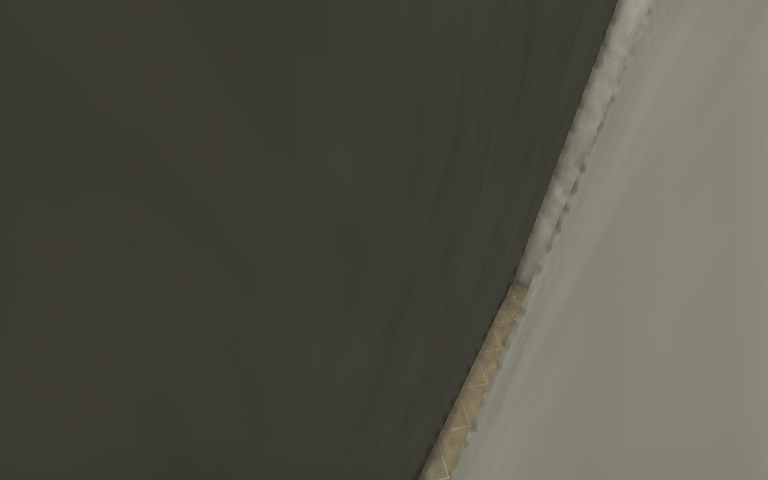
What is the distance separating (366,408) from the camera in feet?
1.178

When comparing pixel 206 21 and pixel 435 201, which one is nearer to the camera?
pixel 206 21

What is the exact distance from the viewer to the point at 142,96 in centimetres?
8.4

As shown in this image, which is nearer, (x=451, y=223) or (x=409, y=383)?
(x=451, y=223)

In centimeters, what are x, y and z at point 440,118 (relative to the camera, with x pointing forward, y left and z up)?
(24.8, -4.6, 9.8)

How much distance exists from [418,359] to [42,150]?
1.647 feet

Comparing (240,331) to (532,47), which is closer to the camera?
(240,331)

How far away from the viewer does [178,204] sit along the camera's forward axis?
4.02 inches

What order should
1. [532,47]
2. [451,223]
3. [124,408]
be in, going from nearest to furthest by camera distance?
[124,408]
[451,223]
[532,47]

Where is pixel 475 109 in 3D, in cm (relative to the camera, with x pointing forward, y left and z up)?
(30.9, -9.2, 13.2)

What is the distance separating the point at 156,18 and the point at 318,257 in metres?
0.120

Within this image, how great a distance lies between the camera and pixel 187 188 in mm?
103

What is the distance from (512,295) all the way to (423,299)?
6.879 feet

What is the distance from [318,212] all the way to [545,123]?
2.631 feet

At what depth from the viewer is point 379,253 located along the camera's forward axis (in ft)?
0.794

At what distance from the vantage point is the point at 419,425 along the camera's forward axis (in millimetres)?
802

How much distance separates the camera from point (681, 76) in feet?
0.266

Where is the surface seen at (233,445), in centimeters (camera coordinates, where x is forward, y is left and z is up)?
(17.3, 8.5, -11.6)

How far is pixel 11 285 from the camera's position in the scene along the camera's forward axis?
0.249 ft

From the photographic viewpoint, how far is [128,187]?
0.089 metres

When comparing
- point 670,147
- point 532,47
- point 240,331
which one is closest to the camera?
point 670,147

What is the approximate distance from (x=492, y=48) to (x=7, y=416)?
0.370 meters

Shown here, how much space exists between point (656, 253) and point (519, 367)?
179 millimetres
